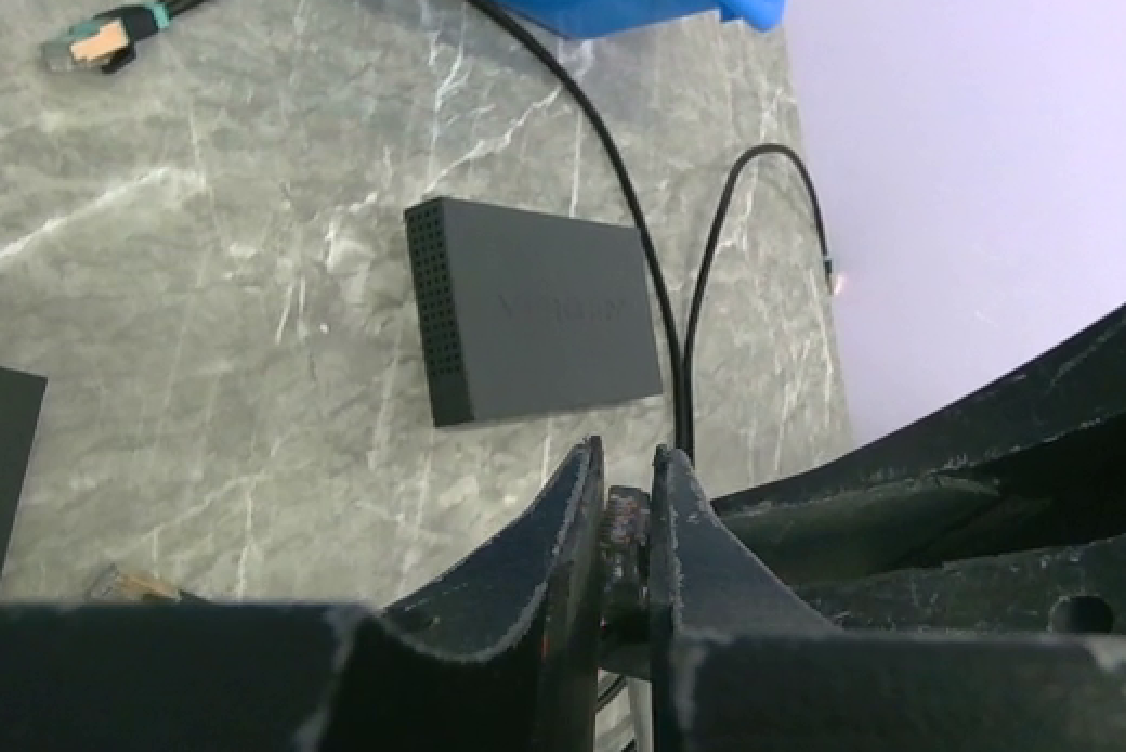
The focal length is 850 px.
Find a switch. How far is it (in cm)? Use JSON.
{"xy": [531, 336], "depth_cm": 40.6}
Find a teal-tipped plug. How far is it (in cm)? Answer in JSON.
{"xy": [89, 42], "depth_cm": 25.8}
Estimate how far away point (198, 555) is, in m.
0.282
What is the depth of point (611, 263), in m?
0.474
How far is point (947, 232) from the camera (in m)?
0.804
